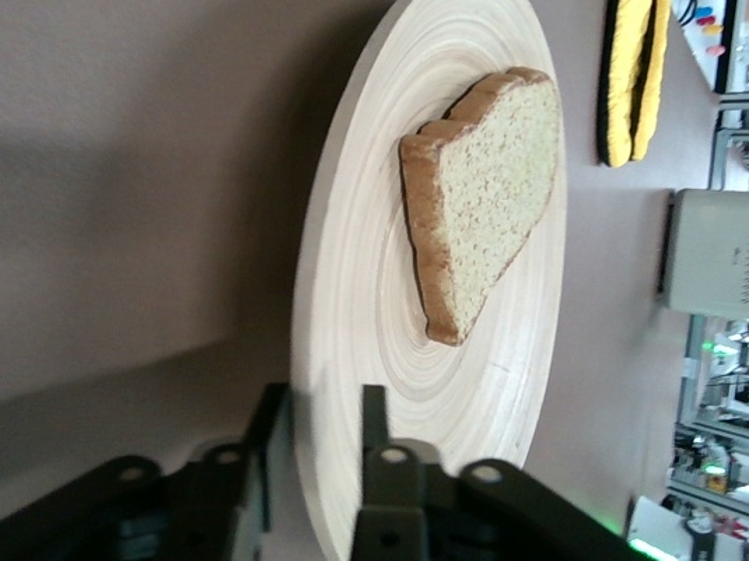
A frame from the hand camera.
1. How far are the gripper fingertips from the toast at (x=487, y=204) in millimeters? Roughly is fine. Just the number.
154
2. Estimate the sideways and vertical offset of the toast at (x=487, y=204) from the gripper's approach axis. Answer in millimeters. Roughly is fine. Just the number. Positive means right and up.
[75, 66]
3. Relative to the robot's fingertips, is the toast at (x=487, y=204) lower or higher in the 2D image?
higher
